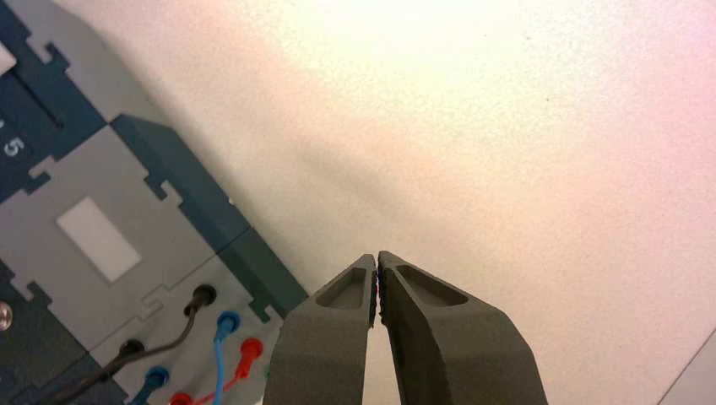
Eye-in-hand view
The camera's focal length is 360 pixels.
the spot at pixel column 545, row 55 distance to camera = 32.3 cm
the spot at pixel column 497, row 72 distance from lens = 32.0 cm
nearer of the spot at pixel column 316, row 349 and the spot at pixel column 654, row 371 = the spot at pixel column 316, row 349
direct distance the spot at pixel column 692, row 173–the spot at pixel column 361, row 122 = 32.4 cm
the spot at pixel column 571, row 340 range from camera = 34.4 cm
